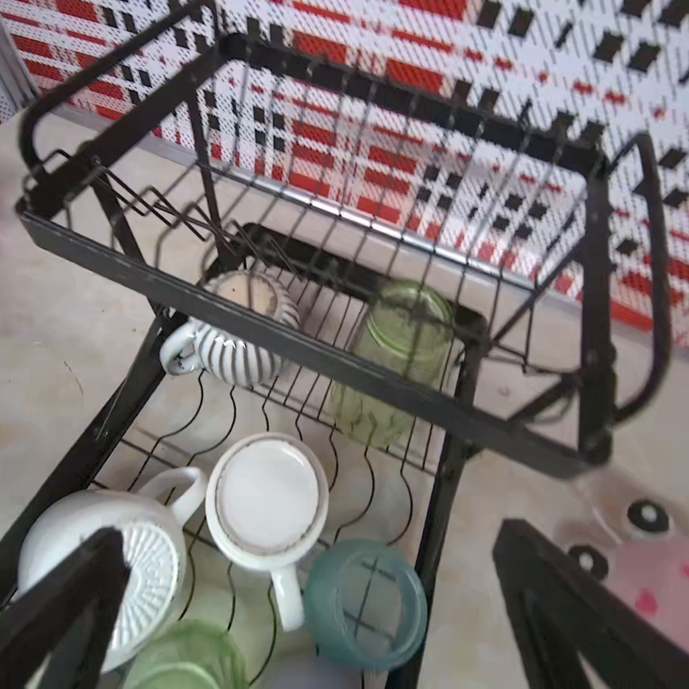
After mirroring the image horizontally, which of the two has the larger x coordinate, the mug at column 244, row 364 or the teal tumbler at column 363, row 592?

The mug

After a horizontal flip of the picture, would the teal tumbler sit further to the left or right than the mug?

Left

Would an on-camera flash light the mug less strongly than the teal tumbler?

Yes

